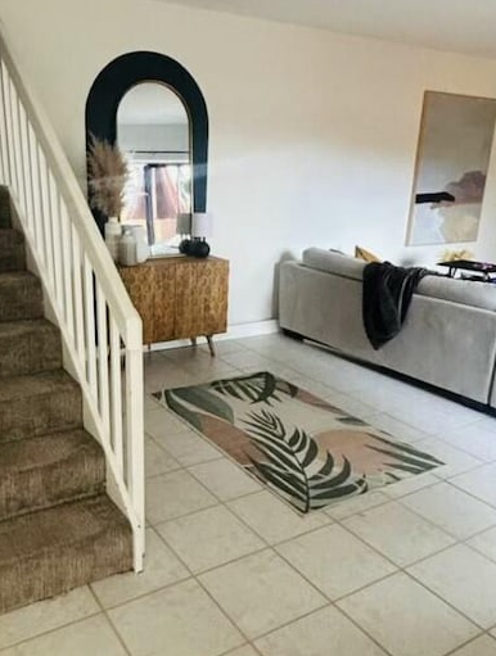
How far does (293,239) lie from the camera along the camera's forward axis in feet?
17.1

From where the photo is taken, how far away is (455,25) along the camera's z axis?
181 inches

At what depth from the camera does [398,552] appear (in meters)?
2.28

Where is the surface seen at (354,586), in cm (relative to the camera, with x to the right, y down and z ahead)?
(37, 93, 206)

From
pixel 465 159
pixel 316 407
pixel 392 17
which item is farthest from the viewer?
pixel 465 159

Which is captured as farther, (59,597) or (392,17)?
(392,17)

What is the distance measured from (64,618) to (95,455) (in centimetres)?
59

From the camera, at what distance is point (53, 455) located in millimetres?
2122

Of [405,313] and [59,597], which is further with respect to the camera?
[405,313]

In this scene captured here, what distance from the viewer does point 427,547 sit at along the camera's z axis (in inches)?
91.7

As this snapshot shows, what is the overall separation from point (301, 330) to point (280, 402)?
1345 millimetres

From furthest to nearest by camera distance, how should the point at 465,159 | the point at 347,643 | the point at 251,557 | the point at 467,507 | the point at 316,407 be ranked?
the point at 465,159 > the point at 316,407 > the point at 467,507 > the point at 251,557 > the point at 347,643

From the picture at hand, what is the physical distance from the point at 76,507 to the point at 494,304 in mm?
2721

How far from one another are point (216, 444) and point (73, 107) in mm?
2438

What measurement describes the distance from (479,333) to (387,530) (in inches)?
65.4

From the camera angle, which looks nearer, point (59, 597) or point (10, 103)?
point (59, 597)

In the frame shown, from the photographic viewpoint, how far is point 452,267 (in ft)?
18.9

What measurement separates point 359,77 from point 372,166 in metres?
0.78

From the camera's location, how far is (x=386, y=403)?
3.82m

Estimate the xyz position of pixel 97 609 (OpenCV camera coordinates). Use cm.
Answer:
(-50, 94, 184)

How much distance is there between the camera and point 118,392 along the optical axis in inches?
77.5

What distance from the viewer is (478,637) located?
1.88 m

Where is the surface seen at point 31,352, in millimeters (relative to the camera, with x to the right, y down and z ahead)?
(-945, 108, 2431)
